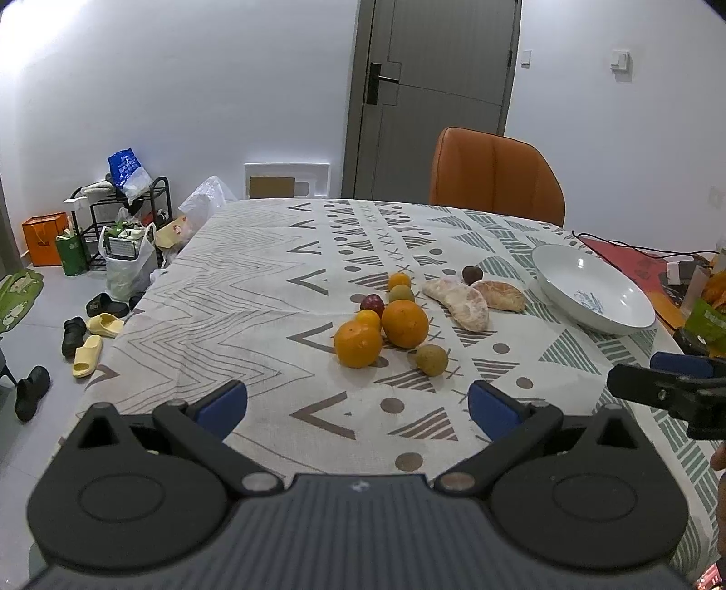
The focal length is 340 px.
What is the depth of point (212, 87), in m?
1.38
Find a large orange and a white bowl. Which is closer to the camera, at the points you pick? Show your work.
Large orange: at (404, 322), depth ≈ 28.3 cm
White bowl: at (591, 289), depth ≈ 42.5 cm
Comparison: 28.3 < 42.5
Closer: large orange
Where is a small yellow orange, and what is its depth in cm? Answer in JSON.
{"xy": [366, 316], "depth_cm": 29.0}
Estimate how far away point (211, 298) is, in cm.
32.6
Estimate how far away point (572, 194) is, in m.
1.19
